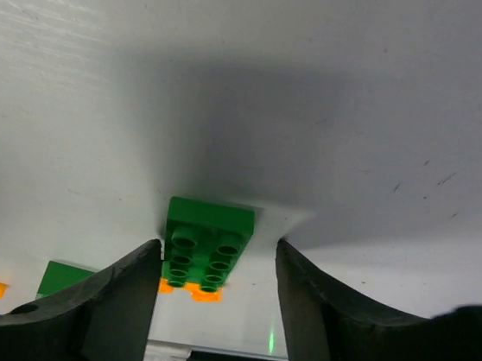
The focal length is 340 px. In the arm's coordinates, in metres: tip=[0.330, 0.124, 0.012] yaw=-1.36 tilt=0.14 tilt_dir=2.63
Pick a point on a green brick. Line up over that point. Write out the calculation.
Green brick: pixel (206, 229)
Where the gripper would land: (217, 247)
Gap right in the image ≈ -0.002 m
Gap up in the image ≈ 0.028 m
Image right, in the arm's axes = (cos(yaw), sin(yaw)) = (cos(-1.36), sin(-1.36)) = (0.209, -0.978)
Image up, in the arm's axes = (-sin(yaw), cos(yaw)) = (0.978, 0.209)
Move = gap right × image right + gap up × image up = -0.002 × (0.209, -0.978) + 0.028 × (0.978, 0.209) = (0.027, 0.008) m
Goal = tip + move = (0.330, 0.124) + (0.027, 0.008) = (0.357, 0.132) m
Distance to move = √(0.027² + 0.008²) = 0.028 m
Lined up before the move (within 0.02 m)? 0.028 ≥ 0.02, so no
